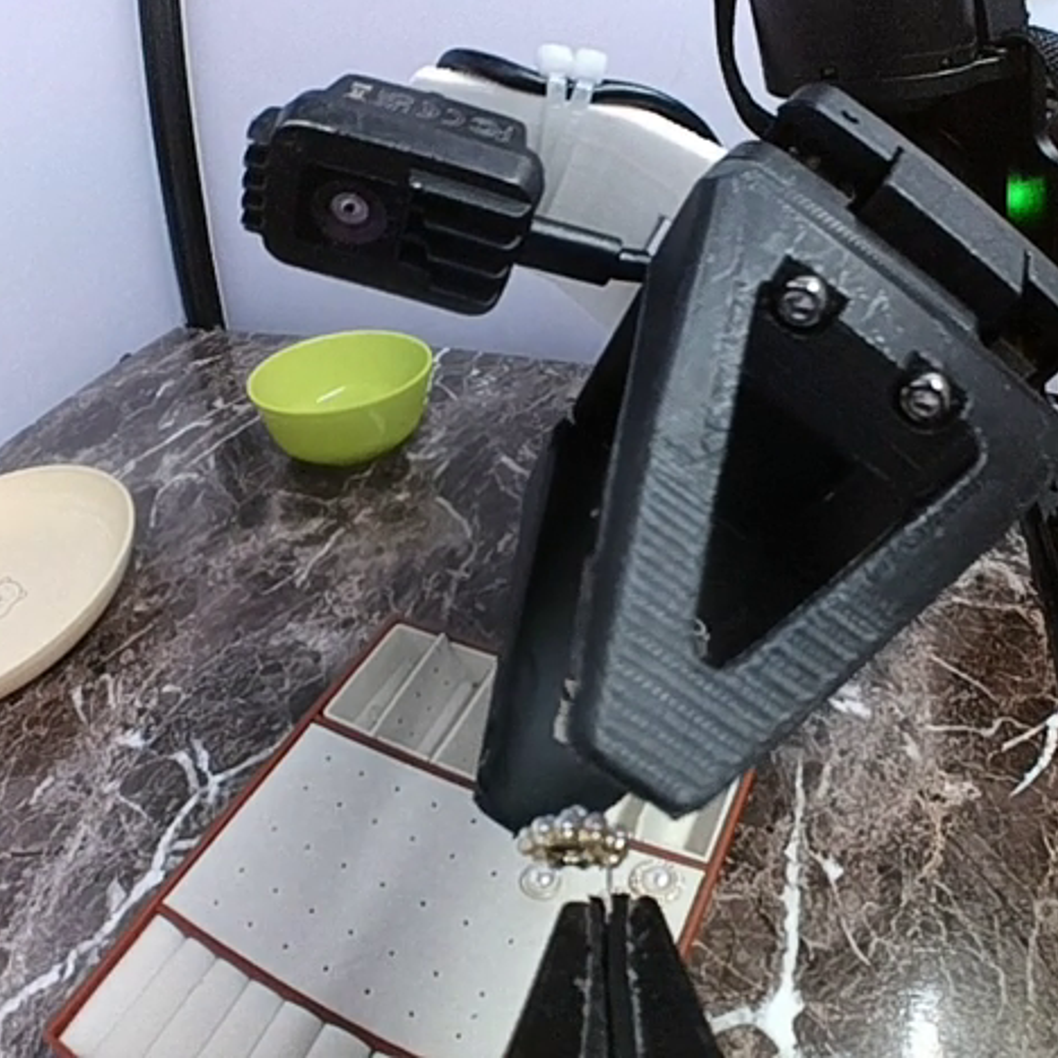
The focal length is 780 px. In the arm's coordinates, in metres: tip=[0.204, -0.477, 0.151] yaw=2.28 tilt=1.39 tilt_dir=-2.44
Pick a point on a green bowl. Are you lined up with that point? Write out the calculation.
Green bowl: pixel (349, 412)
Spot straight below the gripper: (612, 929)
Error right in the picture ~ -0.134 m
Error up in the picture ~ 0.314 m
Picture right, in the arm's axes = (cos(yaw), sin(yaw)) = (cos(2.28), sin(2.28)) = (-0.651, 0.759)
Picture up, in the arm's axes = (-sin(yaw), cos(yaw)) = (-0.759, -0.651)
Move = error right * picture right + error up * picture up = -0.134 * (-0.651, 0.759) + 0.314 * (-0.759, -0.651) = (-0.151, -0.306) m
Goal = tip + move = (0.204, -0.477) + (-0.151, -0.306) = (0.053, -0.783) m
Distance to move = sqrt((-0.151)**2 + (-0.306)**2) = 0.341 m
Lined up (within 0.02 m)? 0.341 >= 0.02, so no
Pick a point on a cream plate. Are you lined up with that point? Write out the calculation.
Cream plate: pixel (12, 566)
Spot straight below the gripper: (612, 929)
Error right in the picture ~ -0.331 m
Error up in the picture ~ 0.229 m
Picture right, in the arm's axes = (cos(yaw), sin(yaw)) = (cos(2.28), sin(2.28)) = (-0.651, 0.759)
Picture up, in the arm's axes = (-sin(yaw), cos(yaw)) = (-0.759, -0.651)
Move = error right * picture right + error up * picture up = -0.331 * (-0.651, 0.759) + 0.229 * (-0.759, -0.651) = (0.042, -0.400) m
Goal = tip + move = (0.204, -0.477) + (0.042, -0.400) = (0.246, -0.877) m
Distance to move = sqrt(0.042**2 + (-0.400)**2) = 0.402 m
Lined up (within 0.02 m)? 0.402 >= 0.02, so no
